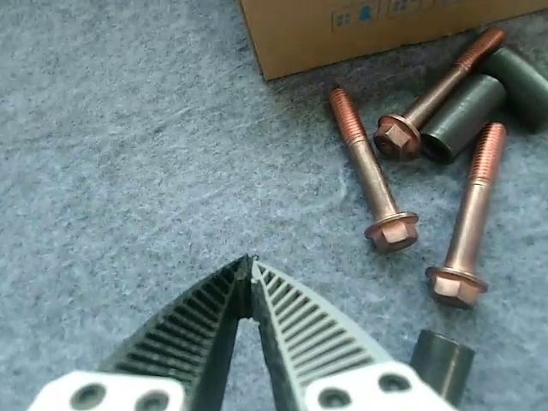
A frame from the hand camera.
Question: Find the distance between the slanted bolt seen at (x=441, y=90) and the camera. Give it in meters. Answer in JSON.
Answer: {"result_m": 0.153}

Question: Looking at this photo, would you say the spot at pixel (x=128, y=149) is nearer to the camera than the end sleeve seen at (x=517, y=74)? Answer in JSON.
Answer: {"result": false}

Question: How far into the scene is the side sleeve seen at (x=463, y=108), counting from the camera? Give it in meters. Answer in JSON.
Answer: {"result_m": 0.146}

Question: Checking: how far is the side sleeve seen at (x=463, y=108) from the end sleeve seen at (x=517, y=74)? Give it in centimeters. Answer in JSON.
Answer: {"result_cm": 2.5}

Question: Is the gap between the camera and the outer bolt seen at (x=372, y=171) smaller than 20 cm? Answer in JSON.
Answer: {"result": true}

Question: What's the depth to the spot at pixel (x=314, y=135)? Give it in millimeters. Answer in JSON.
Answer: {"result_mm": 168}

